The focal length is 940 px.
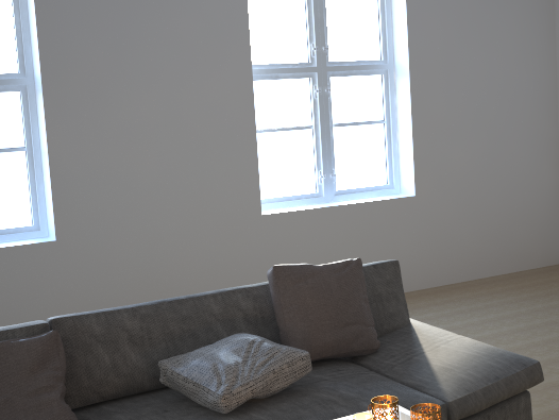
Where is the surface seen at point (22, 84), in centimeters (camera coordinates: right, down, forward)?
(-150, -74, 573)

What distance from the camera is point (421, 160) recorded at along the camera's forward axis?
22.0 feet

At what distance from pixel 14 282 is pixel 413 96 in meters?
2.94

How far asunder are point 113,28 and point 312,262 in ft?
6.57

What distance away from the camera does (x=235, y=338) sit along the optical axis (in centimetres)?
346

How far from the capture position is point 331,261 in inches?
255

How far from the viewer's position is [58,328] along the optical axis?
3453 mm

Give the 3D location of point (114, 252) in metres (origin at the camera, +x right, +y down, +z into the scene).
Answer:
(-0.99, 0.26, 5.84)

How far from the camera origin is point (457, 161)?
6.85 meters

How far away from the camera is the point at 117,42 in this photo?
573 cm

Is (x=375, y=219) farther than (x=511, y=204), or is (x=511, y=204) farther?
(x=511, y=204)

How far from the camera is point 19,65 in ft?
18.8

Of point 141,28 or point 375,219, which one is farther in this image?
point 375,219

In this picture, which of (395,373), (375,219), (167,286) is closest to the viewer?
(395,373)

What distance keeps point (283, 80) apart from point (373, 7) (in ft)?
2.93

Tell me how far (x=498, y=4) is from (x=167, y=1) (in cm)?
256

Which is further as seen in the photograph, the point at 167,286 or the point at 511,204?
the point at 511,204

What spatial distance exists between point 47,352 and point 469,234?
4274 millimetres

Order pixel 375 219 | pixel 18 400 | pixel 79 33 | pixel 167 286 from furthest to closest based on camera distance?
1. pixel 375 219
2. pixel 167 286
3. pixel 79 33
4. pixel 18 400

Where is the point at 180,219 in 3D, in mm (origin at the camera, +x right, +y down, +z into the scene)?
(-614, 58, 5991)

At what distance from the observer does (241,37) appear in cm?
605

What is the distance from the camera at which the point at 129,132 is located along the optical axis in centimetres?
581

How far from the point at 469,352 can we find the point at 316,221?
2975 mm
